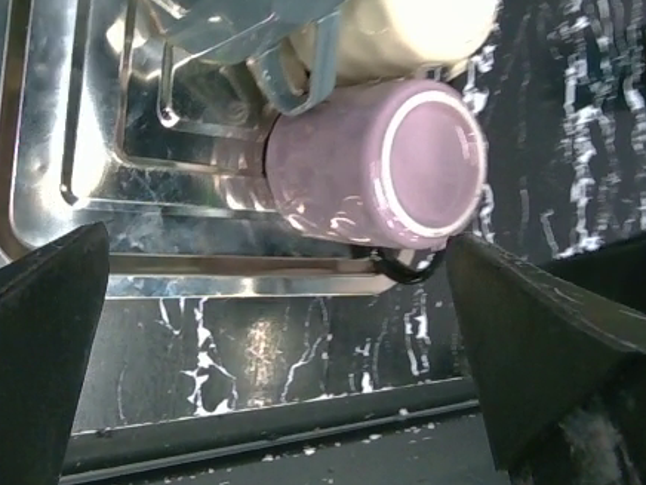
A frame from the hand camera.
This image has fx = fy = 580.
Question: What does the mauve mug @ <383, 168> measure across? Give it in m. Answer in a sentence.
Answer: The real-world width of the mauve mug @ <383, 168> is close to 0.079m.

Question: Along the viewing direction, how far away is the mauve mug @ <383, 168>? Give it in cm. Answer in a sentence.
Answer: Measured from the camera, the mauve mug @ <383, 168> is 26.0cm away.

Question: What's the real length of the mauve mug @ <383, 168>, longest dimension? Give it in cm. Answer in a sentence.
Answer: From one end to the other, the mauve mug @ <383, 168> is roughly 11.7cm.

